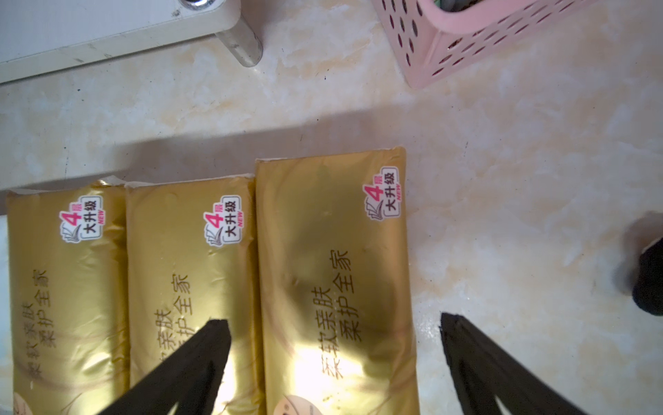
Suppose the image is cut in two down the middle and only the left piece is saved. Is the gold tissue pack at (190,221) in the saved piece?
yes
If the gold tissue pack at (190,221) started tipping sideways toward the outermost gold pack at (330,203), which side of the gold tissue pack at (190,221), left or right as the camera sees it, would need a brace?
right
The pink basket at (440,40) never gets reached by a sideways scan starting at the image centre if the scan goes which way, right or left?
left
